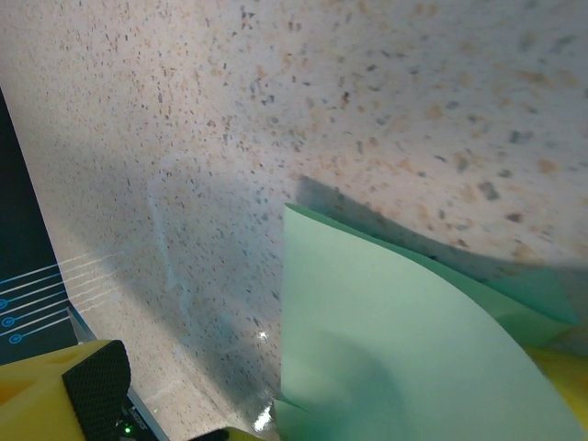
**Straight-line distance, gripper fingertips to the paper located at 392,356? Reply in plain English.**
3.4cm from the fingertips.

